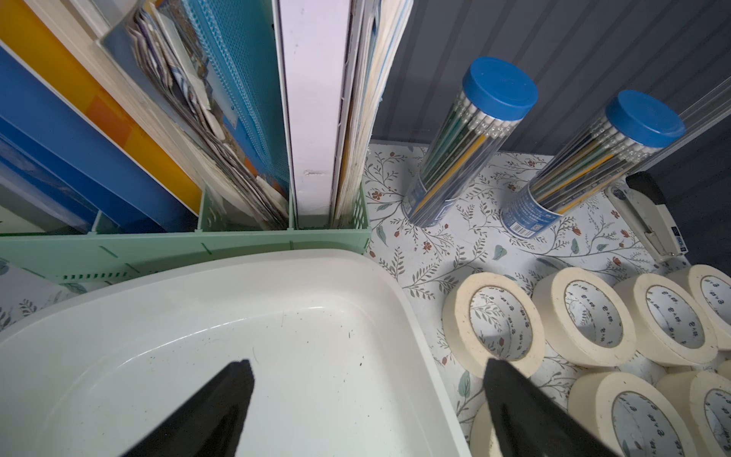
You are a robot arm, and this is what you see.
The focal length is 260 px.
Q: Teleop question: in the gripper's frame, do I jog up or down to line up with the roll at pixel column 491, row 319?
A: The gripper should go down.
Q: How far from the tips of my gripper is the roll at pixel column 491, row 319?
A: I estimate 301 mm.
